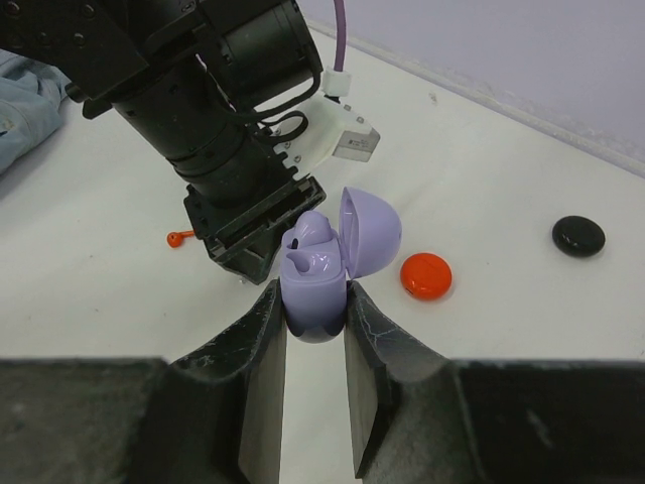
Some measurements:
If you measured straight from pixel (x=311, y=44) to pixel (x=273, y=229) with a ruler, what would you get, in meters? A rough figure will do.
0.14 m

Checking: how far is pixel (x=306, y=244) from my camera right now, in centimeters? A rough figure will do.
It's roughly 13 cm from the lens.

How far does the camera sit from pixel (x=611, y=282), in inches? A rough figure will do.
15 in or so.

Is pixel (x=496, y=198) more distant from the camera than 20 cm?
Yes.

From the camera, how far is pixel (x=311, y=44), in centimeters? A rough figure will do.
Depth: 22 cm.

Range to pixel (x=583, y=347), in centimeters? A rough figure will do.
35 cm from the camera.

